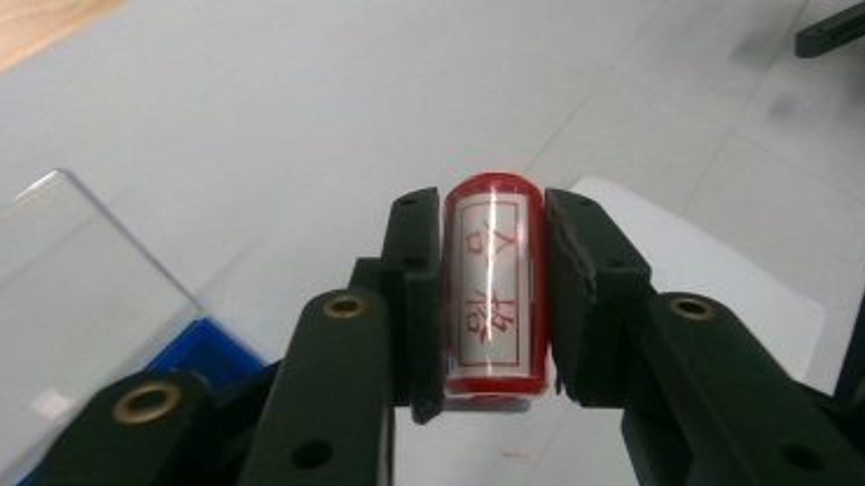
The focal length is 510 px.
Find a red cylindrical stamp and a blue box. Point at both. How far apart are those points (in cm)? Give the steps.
Red cylindrical stamp: at (494, 286), depth ≈ 10.2 cm
Blue box: at (199, 351), depth ≈ 22.6 cm
Gap across the image ≈ 12.6 cm
Depth gap = 22.6 − 10.2 = 12.4 cm
Distance = √(gap across the image² + depth gap²) = √(12.6² + 12.4²) = 17.7 cm
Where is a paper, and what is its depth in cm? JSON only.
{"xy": [709, 269], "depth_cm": 28.2}
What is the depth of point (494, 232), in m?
0.105
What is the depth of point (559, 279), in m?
0.099
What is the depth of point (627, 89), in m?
0.350
